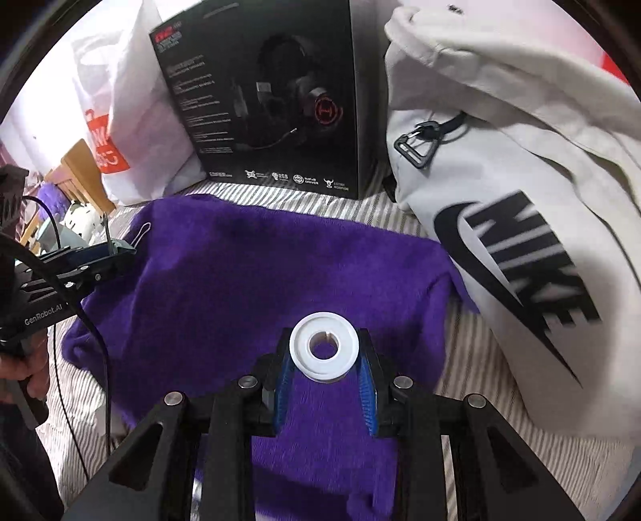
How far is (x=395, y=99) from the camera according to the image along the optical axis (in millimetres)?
151

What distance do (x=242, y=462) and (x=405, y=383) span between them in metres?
0.056

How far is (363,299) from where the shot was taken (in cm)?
18.3

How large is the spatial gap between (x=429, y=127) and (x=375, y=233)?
0.294 feet

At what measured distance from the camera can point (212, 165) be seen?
268 millimetres

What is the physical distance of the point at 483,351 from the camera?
0.155m

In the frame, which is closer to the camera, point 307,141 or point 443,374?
point 443,374

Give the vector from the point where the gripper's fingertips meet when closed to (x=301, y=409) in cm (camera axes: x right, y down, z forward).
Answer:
(-1.8, 5.5, 1.8)

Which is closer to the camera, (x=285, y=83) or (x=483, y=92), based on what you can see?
(x=483, y=92)

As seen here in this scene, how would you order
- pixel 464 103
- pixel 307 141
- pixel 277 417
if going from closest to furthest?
pixel 277 417
pixel 464 103
pixel 307 141

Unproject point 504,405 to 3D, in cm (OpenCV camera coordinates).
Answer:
(13.4, 10.0, 13.0)

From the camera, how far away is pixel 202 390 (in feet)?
0.518

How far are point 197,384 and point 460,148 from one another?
25.4 cm

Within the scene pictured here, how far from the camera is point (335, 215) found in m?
0.240

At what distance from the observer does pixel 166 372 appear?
16.7 cm

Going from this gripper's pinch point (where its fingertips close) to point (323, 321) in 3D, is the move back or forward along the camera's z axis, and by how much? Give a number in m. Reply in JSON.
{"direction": "back", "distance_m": 0.029}

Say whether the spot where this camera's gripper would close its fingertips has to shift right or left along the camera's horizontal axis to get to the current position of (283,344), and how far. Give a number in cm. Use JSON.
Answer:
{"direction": "left", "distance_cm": 1.9}

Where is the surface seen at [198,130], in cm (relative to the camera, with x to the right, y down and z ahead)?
(-14.8, -16.4, 22.1)

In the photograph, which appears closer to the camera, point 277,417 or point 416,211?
point 277,417

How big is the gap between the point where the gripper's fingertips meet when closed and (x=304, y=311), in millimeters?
59

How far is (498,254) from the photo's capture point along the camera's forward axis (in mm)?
114

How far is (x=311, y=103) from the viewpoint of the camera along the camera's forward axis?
0.167 m

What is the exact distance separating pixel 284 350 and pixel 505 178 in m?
0.142

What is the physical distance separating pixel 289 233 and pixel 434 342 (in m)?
0.138

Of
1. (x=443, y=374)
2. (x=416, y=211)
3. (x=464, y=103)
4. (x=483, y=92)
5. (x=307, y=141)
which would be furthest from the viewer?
(x=307, y=141)

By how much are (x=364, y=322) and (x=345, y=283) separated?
3.4 centimetres

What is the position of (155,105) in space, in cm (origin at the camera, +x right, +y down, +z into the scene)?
(-19.1, -18.8, 17.7)
